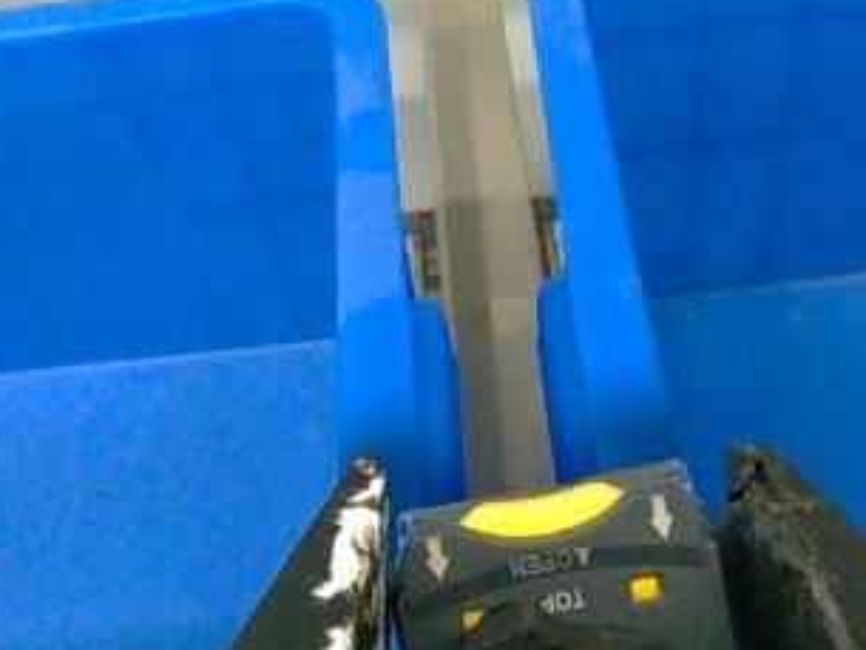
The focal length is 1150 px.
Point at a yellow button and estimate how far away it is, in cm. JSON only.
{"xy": [540, 518], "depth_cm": 9.9}
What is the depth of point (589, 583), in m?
0.089
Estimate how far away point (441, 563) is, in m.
0.093
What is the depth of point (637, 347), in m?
0.233
